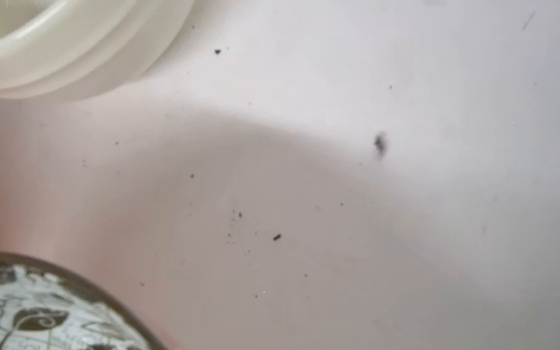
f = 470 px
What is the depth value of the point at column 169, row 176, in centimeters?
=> Approximately 16.4 centimeters
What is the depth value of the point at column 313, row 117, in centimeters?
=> Approximately 15.6 centimeters
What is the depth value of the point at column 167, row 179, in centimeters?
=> Approximately 16.4 centimeters
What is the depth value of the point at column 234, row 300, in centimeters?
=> Approximately 14.3 centimeters
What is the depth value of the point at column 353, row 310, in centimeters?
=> Approximately 13.3 centimeters
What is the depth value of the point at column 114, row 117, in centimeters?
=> Approximately 18.0 centimeters
